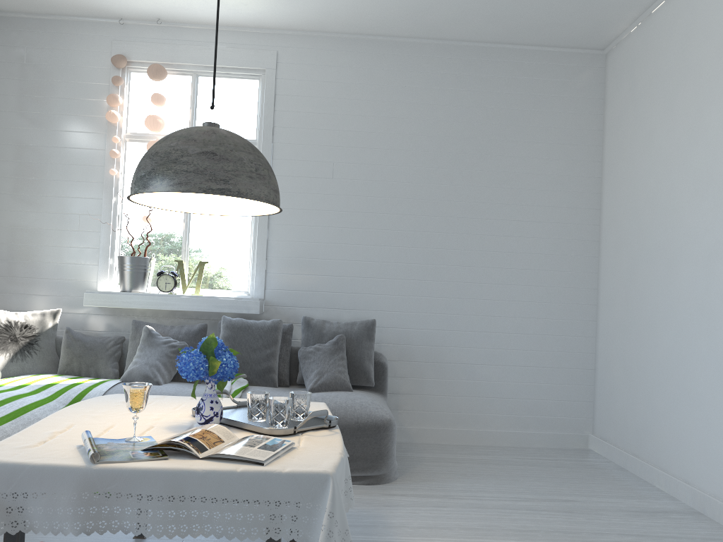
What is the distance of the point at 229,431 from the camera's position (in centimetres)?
225

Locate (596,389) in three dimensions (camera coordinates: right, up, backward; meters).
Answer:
(2.13, -0.97, -5.69)

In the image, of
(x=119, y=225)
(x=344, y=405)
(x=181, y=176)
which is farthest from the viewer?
(x=119, y=225)

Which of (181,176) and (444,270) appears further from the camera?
(444,270)

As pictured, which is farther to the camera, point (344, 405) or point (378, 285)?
point (378, 285)

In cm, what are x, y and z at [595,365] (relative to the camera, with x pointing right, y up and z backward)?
(214, -76, -573)

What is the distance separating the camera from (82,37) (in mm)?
5647

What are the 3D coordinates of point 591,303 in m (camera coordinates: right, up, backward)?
(2.12, -0.19, -5.77)

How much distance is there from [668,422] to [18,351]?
490 cm

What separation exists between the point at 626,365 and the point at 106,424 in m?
4.16

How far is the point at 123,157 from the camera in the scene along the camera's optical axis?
5679mm

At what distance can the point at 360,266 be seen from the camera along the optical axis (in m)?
5.69

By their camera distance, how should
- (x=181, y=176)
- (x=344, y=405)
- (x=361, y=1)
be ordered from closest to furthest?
1. (x=181, y=176)
2. (x=344, y=405)
3. (x=361, y=1)

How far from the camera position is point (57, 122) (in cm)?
561

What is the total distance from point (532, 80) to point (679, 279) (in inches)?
95.1

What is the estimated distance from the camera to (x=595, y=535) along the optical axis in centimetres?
348

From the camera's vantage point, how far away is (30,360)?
16.1 feet

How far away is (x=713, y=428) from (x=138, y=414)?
135 inches

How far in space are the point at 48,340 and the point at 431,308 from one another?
325cm

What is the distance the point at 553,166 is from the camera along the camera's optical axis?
19.0 feet

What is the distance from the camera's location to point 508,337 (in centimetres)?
573

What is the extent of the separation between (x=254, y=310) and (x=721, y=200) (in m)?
3.56
